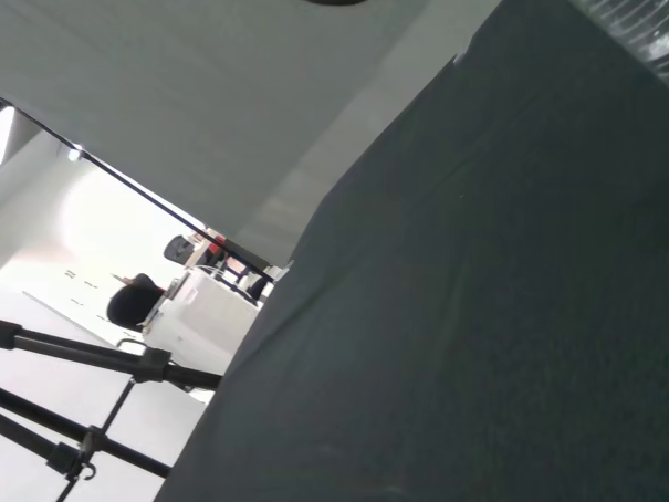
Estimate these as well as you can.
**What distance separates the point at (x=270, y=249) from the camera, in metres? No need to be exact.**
Roughly 2.62 metres.

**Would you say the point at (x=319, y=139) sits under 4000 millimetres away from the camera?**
Yes.

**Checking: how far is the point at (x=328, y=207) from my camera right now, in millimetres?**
Roughly 883 millimetres.

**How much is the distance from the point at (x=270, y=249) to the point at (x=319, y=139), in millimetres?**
Roughly 611 millimetres.

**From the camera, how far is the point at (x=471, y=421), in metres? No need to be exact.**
Roughly 0.25 metres.

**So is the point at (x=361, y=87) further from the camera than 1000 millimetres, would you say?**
Yes.

